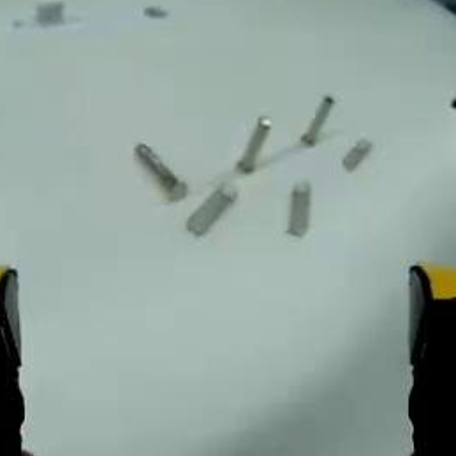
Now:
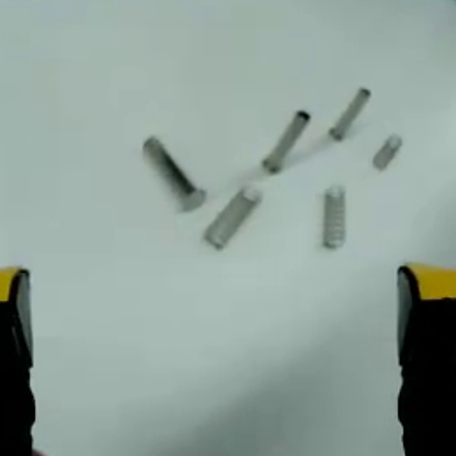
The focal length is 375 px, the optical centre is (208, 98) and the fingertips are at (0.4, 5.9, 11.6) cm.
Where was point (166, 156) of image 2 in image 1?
[153, 158]
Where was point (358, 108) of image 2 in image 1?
[324, 114]
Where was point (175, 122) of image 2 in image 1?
[161, 131]
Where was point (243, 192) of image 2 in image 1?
[222, 189]
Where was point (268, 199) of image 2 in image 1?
[243, 195]
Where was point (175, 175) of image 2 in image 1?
[160, 173]
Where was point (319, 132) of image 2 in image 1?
[290, 139]
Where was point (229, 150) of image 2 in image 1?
[210, 149]
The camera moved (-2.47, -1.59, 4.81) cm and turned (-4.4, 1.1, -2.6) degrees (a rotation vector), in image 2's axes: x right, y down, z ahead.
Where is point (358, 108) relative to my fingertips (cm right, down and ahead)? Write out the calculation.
Match in image 1: (324, 114)
Lens distortion: too large to triangulate
Estimated depth ~ 32.1 cm
Right of the camera ~ 13.6 cm
Down from the camera ~ 0.9 cm
Offset = (right, down, depth) - fingertips = (13.6, 0.9, 32.1) - (0.4, 5.9, 11.6) = (13.2, -5.0, 20.5) cm
Between the fingers? no
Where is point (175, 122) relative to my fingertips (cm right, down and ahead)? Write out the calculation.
Match in image 1: (161, 131)
Lens distortion: small
With the camera's turn undone = (161, 131) rotated by (4.4, -1.1, 2.6) degrees = (153, 100)
Parallax in x = 153 - 175 = -22 px
Pixels from centre = 153 - 208 = -55 px
Depth = (focal length * move right - pixels from centre * move ahead) / parallax = (375 * (-2.47) - (-55) * 4.81) / (-22) = (-926.25 - (-264.55)) / (-22) = -661.7 / (-22) = 30.1 cm
Right of the camera = (x - centre x) * depth / focal length = (175 - 208) * 30.1 / 375 = -2.6 cm
Down from the camera = (y - centre y) * depth / focal length = (122 - 98) * 30.1 / 375 = 1.9 cm
Offset = (right, down, depth) - fingertips = (-2.6, 1.9, 30.1) - (0.4, 5.9, 11.6) = (-3.0, -4.0, 18.5) cm
Between the fingers? no
